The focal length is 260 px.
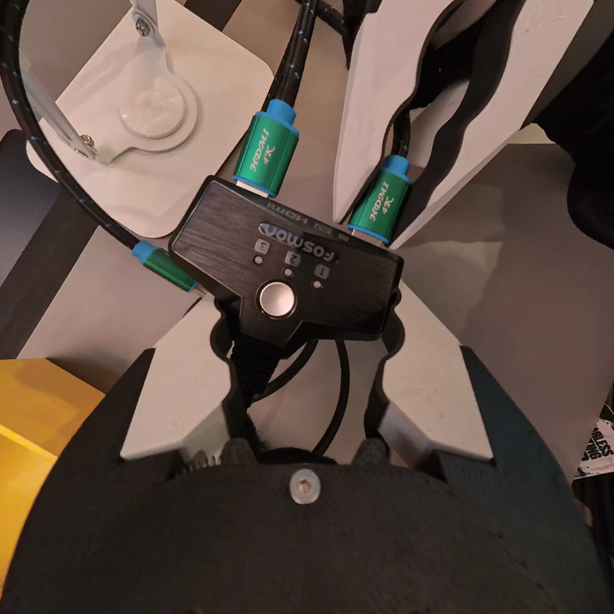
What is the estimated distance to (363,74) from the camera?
0.288ft

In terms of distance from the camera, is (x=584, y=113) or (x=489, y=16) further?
(x=584, y=113)

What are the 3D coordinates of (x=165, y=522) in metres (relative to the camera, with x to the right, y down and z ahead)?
(-0.025, 0.037, 0.045)

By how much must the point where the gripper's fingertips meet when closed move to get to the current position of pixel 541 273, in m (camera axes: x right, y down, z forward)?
(0.268, -0.022, 0.143)

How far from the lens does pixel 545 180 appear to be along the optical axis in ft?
0.988

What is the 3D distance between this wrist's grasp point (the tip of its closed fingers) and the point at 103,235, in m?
0.238

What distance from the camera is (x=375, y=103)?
9.0cm

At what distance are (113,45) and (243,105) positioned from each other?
5.62 inches

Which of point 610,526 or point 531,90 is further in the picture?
point 610,526

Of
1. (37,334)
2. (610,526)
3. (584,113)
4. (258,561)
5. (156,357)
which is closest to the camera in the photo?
(258,561)

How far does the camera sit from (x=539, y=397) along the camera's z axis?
28.7cm

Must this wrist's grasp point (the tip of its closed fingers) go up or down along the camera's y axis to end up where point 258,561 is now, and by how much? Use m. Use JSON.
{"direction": "down", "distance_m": 0.055}

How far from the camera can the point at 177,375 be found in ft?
0.252

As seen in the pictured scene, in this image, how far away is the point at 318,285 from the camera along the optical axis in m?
0.108

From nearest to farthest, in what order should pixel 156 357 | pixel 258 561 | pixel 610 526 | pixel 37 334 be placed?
pixel 258 561 → pixel 156 357 → pixel 37 334 → pixel 610 526

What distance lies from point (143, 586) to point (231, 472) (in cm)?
1.8

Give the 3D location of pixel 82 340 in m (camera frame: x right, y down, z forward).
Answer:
(-0.220, 0.033, 0.253)

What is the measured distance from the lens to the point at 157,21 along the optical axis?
0.813ft

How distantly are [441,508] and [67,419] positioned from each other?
0.810 ft

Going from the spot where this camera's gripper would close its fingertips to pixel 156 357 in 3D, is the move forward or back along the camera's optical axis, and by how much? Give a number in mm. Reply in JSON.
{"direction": "back", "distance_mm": 68}

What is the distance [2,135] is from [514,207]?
54.6 centimetres

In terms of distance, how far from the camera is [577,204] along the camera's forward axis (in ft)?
0.962

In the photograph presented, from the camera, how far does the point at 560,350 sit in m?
0.292

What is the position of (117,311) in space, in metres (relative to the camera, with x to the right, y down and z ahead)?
(-0.189, 0.005, 0.257)

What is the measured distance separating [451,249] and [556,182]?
0.511 feet

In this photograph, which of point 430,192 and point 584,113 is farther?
point 584,113
